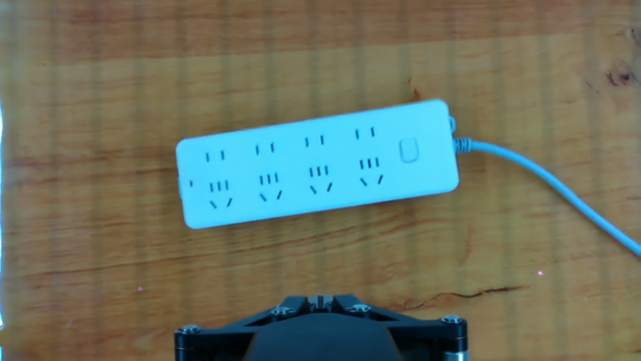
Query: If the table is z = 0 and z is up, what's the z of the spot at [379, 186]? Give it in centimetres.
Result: 3
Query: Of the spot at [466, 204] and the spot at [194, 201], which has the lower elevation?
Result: spot at [466, 204]
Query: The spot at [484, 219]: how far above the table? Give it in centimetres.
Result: 0
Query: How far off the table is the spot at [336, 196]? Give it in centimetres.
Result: 3
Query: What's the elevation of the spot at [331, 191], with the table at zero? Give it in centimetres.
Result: 3
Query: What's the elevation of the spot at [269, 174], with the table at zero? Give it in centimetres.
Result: 3
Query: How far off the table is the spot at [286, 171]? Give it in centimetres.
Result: 3
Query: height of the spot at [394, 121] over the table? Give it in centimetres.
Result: 3
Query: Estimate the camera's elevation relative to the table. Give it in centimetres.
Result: 39
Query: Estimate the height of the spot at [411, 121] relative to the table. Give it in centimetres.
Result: 3
